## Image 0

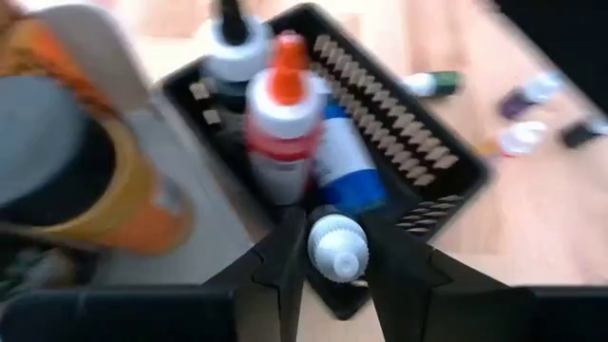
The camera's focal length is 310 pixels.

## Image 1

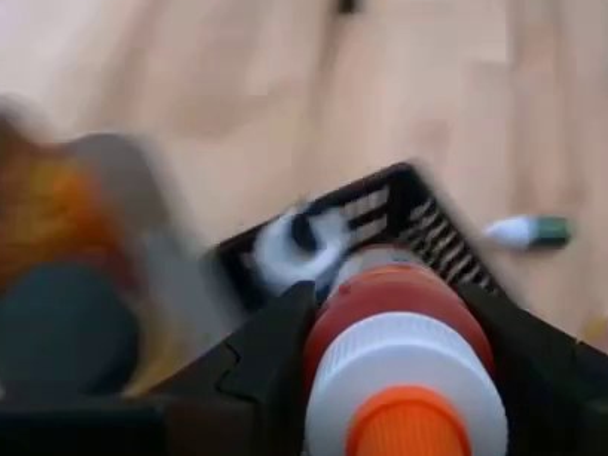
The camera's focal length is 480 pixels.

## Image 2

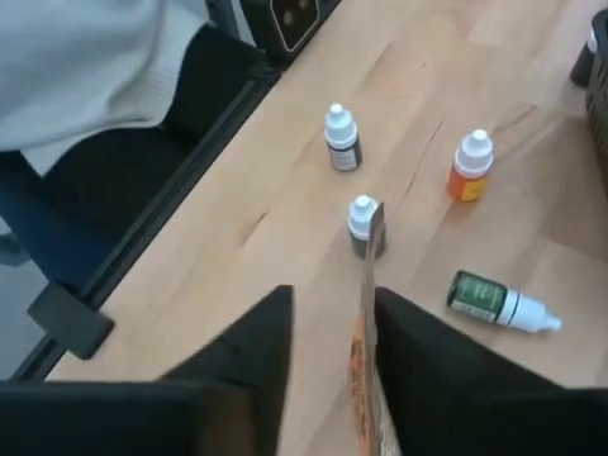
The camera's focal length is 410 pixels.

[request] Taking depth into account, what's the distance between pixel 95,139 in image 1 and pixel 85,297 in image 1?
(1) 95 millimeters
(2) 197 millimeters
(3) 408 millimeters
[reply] 1
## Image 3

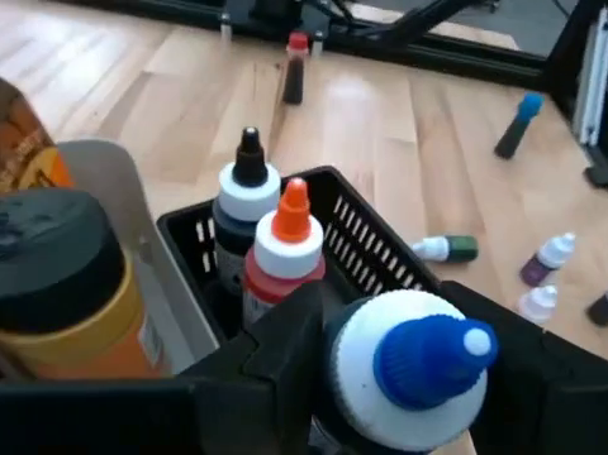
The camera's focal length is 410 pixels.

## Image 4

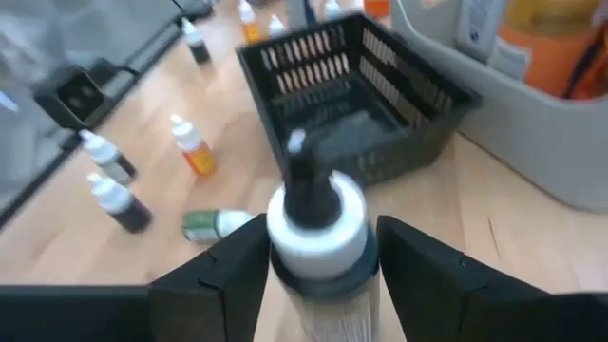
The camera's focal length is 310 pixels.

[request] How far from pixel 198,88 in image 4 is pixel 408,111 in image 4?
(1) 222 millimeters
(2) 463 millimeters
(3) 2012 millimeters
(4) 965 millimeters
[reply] 1
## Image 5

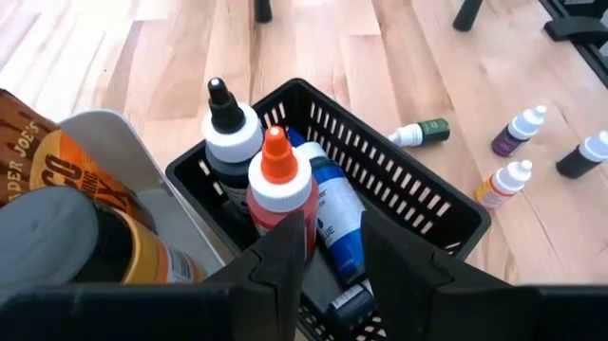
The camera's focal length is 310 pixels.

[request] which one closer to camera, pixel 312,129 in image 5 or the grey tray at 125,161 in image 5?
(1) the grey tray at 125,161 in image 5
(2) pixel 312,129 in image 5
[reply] 1
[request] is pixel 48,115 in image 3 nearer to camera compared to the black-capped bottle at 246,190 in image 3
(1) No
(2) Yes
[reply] 1
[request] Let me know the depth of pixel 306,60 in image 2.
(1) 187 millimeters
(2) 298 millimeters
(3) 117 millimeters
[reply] 2
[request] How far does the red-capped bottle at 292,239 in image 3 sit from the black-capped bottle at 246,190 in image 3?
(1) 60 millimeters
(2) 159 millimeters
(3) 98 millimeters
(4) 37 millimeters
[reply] 4
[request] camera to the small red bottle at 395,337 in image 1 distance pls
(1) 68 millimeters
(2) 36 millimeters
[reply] 1
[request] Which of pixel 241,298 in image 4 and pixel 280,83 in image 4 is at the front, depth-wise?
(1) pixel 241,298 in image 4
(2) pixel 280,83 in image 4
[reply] 1
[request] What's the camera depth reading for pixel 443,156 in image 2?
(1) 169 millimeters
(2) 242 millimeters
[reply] 2
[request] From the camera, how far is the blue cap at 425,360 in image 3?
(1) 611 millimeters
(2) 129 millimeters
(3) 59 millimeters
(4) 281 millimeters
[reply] 3
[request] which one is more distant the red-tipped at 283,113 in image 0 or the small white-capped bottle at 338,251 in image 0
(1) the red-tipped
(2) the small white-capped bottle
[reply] 1
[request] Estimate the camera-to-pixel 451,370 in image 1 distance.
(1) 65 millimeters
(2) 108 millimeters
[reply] 1
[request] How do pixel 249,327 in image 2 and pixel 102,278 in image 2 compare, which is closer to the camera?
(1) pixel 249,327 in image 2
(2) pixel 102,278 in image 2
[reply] 1
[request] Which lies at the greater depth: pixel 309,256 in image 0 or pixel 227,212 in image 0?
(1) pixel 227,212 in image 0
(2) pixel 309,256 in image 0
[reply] 1
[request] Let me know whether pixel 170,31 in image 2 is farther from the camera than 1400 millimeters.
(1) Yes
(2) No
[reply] 2
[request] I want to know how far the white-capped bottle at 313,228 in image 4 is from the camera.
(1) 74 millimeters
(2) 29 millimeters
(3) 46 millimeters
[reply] 1
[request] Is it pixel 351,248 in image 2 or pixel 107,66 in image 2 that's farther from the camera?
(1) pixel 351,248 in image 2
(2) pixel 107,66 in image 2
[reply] 2
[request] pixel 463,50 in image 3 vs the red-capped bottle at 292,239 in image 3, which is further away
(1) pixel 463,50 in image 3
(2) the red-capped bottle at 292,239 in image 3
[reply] 1
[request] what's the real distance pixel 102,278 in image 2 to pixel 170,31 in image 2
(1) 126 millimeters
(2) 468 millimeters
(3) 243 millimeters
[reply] 2
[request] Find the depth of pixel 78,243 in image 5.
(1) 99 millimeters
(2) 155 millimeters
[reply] 1
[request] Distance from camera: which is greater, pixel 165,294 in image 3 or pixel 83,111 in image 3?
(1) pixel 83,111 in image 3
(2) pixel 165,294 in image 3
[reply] 1
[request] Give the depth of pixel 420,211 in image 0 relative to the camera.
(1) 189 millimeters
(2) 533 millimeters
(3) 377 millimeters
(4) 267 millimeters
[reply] 1
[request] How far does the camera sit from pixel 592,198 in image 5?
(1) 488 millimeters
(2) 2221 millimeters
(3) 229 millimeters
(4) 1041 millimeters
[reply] 3
